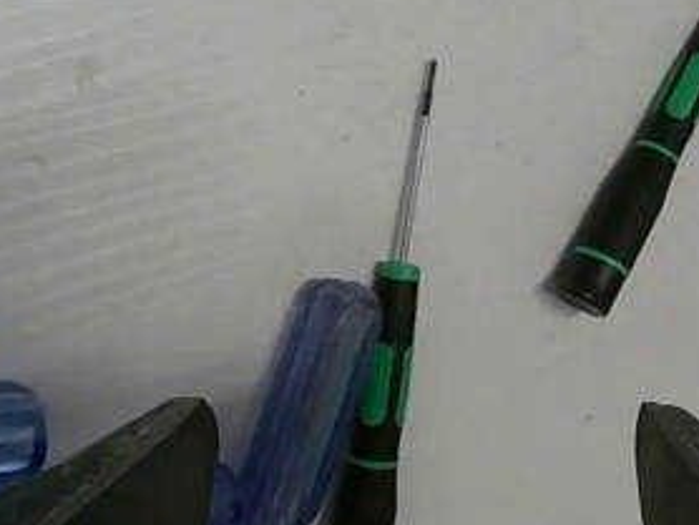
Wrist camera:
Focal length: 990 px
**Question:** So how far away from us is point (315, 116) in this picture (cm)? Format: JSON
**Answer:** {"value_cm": 22.8}

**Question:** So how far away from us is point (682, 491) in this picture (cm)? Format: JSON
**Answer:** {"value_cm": 11.1}

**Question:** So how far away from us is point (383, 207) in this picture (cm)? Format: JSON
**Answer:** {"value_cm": 24.2}

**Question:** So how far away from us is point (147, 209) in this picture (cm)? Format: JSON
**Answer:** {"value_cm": 21.4}

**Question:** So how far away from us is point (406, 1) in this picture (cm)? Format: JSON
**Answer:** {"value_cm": 23.2}

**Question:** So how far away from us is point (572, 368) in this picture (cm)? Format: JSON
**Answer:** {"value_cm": 28.6}

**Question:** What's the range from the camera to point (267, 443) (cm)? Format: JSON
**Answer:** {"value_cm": 22.9}

